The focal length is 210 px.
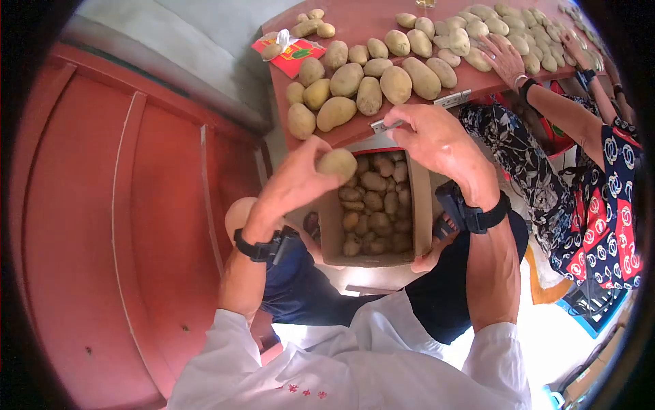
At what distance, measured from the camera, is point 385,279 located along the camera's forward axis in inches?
29.02

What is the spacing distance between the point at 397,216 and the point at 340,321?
0.389m

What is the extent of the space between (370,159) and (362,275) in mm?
436

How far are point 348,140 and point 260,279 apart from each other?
0.337 metres

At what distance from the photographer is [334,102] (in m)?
0.393

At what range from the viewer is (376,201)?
0.728m

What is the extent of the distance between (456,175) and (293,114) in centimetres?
35.6

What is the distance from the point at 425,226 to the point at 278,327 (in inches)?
18.29

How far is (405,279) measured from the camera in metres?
0.697

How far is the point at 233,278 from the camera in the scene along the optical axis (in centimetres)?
29.6

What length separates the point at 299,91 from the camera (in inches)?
17.60

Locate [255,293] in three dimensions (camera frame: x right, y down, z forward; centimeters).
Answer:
(-12.9, 15.3, 33.5)

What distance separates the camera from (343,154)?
345 millimetres

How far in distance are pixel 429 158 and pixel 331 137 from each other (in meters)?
0.277

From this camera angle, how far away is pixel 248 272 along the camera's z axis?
304 millimetres

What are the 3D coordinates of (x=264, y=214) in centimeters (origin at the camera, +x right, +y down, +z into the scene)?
(-8.7, 0.9, 27.8)

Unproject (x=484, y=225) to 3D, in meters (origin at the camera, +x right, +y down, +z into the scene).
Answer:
(0.177, 0.020, 0.188)

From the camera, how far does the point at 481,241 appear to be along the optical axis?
20.2 centimetres
